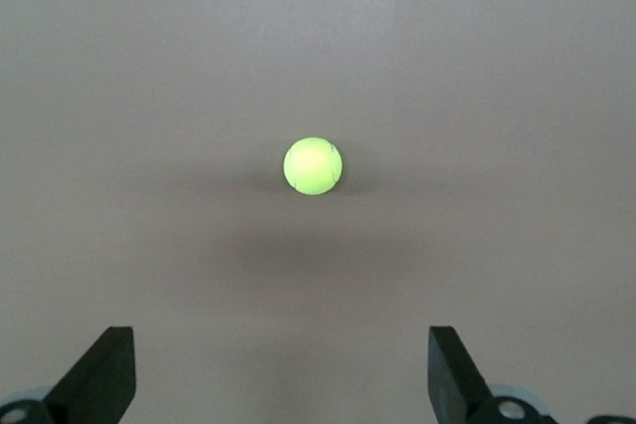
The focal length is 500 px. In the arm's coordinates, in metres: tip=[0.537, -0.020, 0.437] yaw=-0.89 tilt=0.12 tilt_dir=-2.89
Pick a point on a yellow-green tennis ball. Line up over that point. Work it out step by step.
Yellow-green tennis ball: pixel (314, 159)
Going straight down, the gripper lands at: (323, 128)
Error right in the picture ≈ -0.009 m
Error up in the picture ≈ -0.026 m
Picture right, in the arm's axes = (cos(yaw), sin(yaw)) = (cos(-0.89), sin(-0.89)) = (0.629, -0.777)
Picture up, in the arm's axes = (-sin(yaw), cos(yaw)) = (0.777, 0.629)
Move = error right × picture right + error up × picture up = -0.009 × (0.629, -0.777) + (-0.026) × (0.777, 0.629) = (-0.026, -0.009) m
Target = tip + move = (0.537, -0.020) + (-0.026, -0.009) = (0.511, -0.029) m
Length of the move = √((-0.026)² + (-0.009)²) = 0.028 m
Lined up to begin with (within 0.02 m)? 0.028 ≥ 0.02, so no
